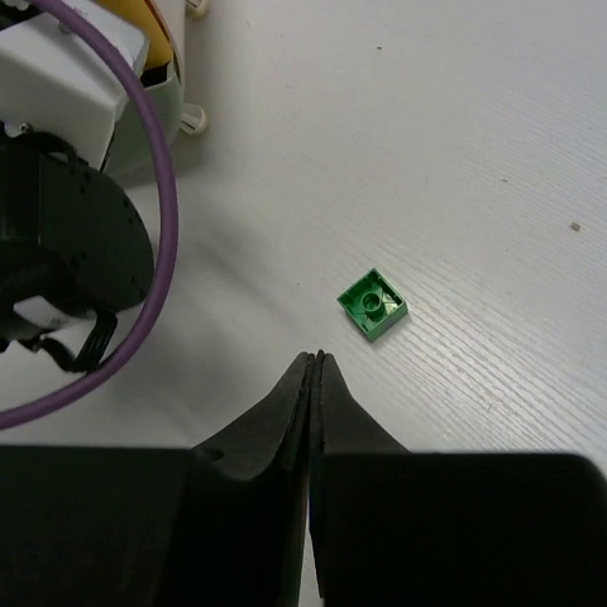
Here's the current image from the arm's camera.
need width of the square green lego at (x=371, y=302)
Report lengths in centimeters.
3.3 centimeters
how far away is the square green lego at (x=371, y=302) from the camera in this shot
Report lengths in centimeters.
32.6 centimeters
